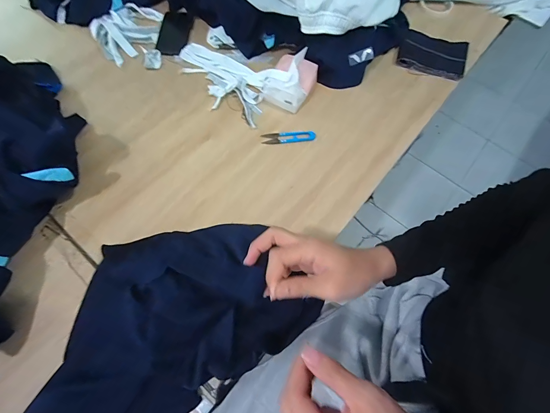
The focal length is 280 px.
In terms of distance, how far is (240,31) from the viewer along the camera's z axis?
0.71m

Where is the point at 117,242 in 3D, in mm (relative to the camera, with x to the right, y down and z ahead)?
(-304, 69, 545)

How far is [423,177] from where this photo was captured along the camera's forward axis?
1648 millimetres

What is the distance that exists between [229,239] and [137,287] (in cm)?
16.1

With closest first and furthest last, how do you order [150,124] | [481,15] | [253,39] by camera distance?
1. [150,124]
2. [253,39]
3. [481,15]

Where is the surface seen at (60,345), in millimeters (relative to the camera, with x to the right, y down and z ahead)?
(-347, 225, 457)

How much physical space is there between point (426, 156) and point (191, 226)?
1531 millimetres

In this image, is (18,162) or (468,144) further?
(468,144)

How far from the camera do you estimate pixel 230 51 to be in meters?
0.75

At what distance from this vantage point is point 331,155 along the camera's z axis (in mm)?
652

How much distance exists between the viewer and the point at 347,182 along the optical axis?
632 mm

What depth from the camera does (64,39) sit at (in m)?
0.75

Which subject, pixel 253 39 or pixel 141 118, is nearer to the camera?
pixel 141 118

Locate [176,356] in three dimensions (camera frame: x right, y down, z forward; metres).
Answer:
(-0.149, 0.227, 0.427)

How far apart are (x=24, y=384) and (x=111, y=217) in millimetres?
288

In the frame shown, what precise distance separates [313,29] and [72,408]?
80.6 cm

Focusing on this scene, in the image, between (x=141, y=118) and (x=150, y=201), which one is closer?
(x=150, y=201)

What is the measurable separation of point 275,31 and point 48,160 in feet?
1.87

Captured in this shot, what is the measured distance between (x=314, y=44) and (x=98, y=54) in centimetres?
55.1

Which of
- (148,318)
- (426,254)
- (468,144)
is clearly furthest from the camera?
(468,144)

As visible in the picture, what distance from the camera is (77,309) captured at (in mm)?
485

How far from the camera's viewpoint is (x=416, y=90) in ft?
2.40

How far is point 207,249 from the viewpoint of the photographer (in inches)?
18.08
